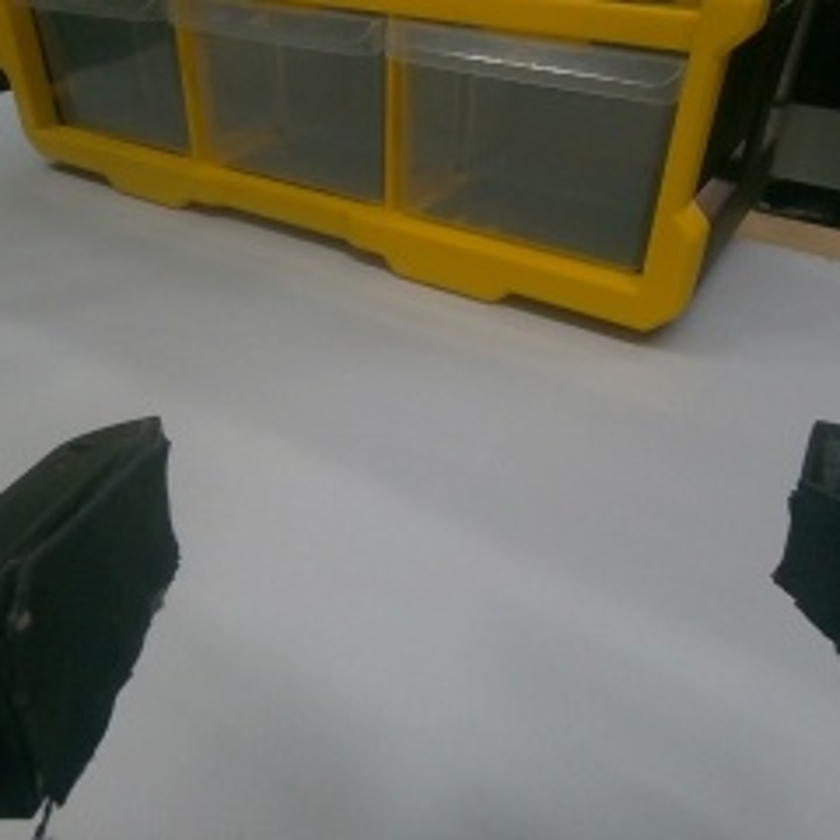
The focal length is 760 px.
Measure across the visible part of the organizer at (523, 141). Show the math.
True size ~ 37.7 cm
Edge pixels: (61, 164), (764, 164)
Size in pixels = 764 - 61 = 703 px
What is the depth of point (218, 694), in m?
0.178
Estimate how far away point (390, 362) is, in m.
0.293
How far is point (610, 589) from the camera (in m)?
0.204
